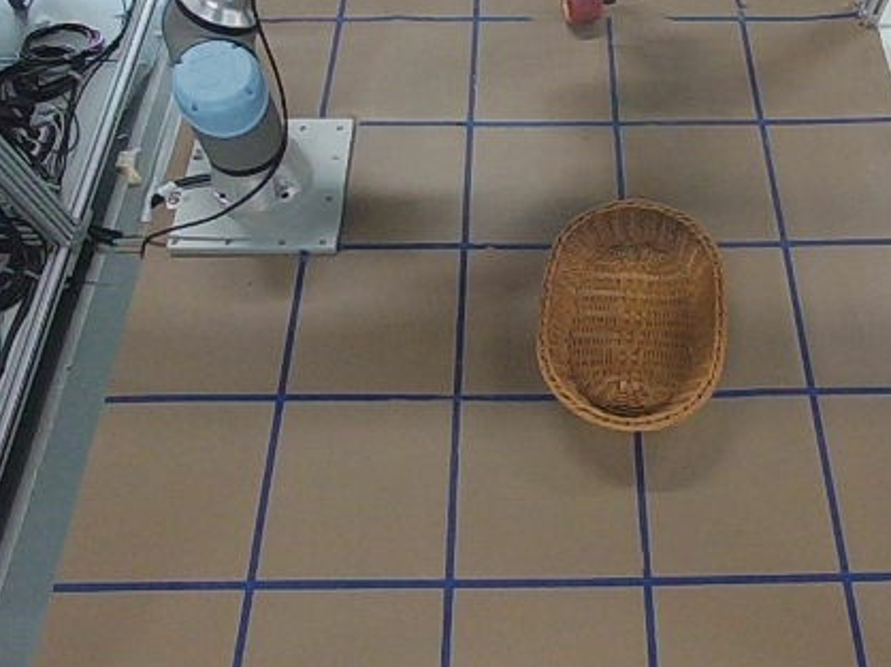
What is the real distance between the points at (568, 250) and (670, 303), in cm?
16.3
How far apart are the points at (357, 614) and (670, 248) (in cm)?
64.1
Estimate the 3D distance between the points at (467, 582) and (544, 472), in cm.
16.3
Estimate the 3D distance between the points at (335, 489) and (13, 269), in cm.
136.1
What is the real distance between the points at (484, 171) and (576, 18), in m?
0.35
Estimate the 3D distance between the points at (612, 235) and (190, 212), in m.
0.64
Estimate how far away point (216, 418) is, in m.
1.05
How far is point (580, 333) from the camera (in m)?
1.09
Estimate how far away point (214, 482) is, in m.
1.01
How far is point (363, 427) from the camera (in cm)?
104.4
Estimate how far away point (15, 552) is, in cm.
174.5
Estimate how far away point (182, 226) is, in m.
1.18
